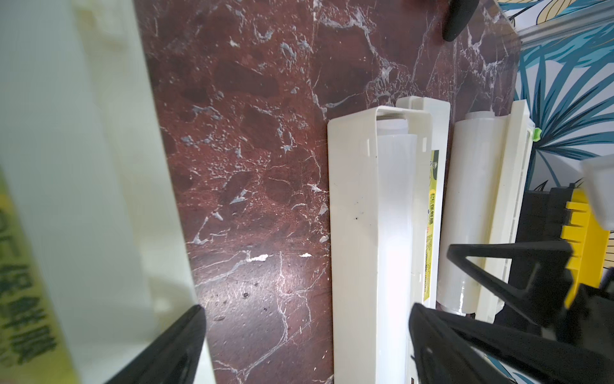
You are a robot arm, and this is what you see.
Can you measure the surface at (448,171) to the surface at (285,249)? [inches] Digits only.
13.2

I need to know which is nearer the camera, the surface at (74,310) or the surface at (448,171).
surface at (74,310)

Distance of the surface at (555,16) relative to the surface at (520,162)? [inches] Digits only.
18.8

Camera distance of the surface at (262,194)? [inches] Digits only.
7.6

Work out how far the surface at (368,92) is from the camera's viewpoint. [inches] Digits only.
10.0

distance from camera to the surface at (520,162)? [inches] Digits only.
13.0

